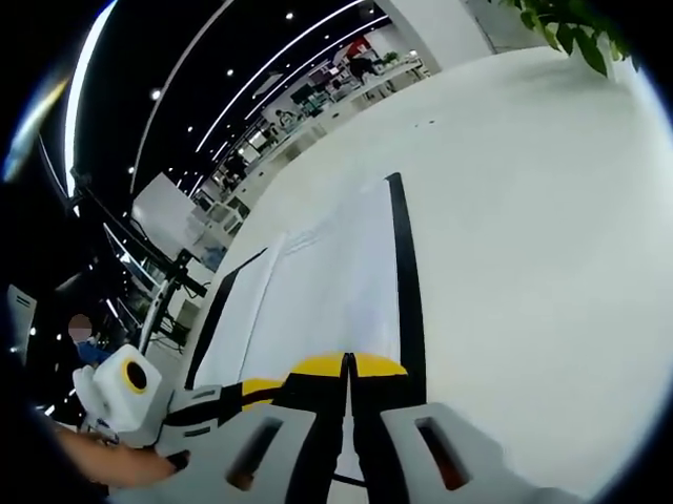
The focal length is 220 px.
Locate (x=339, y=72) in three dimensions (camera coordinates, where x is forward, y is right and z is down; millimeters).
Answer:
(3605, -134, -4021)

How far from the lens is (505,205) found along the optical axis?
0.145 m

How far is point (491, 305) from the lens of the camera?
114mm

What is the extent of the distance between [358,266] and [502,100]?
378mm

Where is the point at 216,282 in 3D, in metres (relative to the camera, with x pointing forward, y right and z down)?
(0.571, -0.379, 0.076)

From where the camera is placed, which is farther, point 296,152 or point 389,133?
point 296,152

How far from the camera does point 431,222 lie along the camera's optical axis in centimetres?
19.0

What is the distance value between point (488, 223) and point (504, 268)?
4.5cm

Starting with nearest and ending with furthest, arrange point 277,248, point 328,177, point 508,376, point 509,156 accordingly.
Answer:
1. point 508,376
2. point 509,156
3. point 277,248
4. point 328,177

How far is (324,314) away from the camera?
0.191 metres

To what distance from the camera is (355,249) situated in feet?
0.730

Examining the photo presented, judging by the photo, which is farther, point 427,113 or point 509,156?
point 427,113

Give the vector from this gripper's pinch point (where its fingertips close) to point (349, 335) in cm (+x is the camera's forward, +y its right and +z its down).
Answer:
(3.3, -0.1, -0.3)

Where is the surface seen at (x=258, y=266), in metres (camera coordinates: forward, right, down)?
(0.385, -0.159, 0.017)

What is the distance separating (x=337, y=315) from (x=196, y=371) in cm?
37.3

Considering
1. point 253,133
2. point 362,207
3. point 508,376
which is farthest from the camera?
point 253,133

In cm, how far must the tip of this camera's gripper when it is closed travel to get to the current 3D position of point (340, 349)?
3.1

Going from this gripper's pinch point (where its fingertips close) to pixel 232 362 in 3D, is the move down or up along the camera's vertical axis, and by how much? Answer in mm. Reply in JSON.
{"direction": "down", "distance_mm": 79}

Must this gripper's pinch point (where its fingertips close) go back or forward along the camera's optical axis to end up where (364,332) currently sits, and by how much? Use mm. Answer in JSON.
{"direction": "forward", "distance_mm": 26}

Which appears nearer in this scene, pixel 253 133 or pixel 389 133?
pixel 389 133

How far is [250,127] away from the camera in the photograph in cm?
480.0

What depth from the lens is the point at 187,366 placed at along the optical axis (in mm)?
373

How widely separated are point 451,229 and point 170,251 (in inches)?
195.20

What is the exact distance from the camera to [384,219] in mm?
227

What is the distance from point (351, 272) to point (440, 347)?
10.7 cm

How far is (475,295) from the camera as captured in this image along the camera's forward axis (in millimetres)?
125

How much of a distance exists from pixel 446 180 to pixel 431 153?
0.074 m
